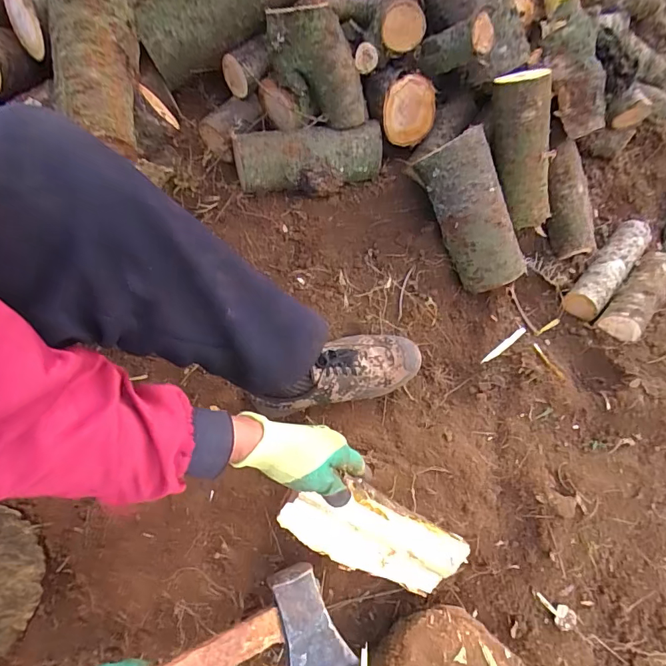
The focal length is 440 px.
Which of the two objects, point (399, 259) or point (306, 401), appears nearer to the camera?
point (306, 401)

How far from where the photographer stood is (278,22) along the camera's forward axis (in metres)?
0.737

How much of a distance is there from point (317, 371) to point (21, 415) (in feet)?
1.338

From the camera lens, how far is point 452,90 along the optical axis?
33.05 inches

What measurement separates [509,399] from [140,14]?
852 millimetres

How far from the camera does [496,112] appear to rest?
0.790 m

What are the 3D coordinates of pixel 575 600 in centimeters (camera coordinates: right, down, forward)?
(38.0, 42.3, 65.8)

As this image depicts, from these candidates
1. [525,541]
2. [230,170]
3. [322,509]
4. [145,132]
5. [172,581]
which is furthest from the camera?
[230,170]

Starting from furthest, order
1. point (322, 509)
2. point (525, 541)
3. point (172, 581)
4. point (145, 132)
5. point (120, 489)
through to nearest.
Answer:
point (145, 132) > point (525, 541) > point (172, 581) > point (322, 509) > point (120, 489)

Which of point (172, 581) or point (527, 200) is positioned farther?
point (527, 200)

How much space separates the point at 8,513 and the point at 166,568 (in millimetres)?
266

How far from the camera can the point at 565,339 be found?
79.3cm

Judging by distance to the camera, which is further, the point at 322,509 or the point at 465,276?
the point at 465,276

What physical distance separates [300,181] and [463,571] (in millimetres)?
699

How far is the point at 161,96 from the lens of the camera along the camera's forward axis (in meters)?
0.798

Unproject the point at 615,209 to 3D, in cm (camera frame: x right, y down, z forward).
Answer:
(56.3, -23.7, 93.1)

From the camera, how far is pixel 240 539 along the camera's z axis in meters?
0.595

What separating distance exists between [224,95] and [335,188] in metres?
0.293

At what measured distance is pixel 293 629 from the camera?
486 millimetres

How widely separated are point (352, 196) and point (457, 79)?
25.2 centimetres

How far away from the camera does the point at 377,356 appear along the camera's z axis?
0.696 meters

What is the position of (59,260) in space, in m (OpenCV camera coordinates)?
(-0.182, -0.045, 0.292)

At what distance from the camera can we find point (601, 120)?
86.1 centimetres
